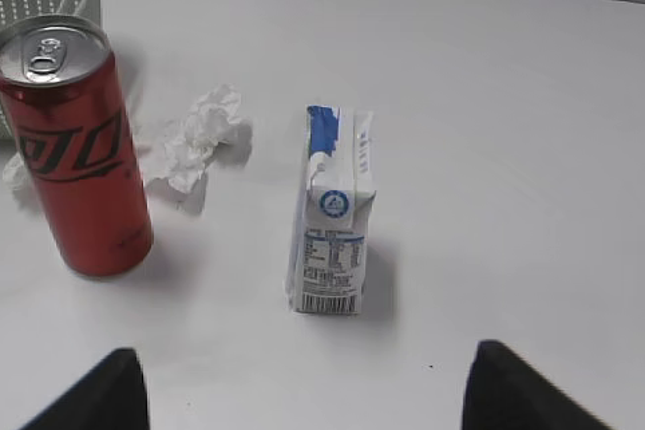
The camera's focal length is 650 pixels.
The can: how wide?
Around 5.3 cm
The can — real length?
Around 14.5 cm
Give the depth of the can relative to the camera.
Around 29.6 cm
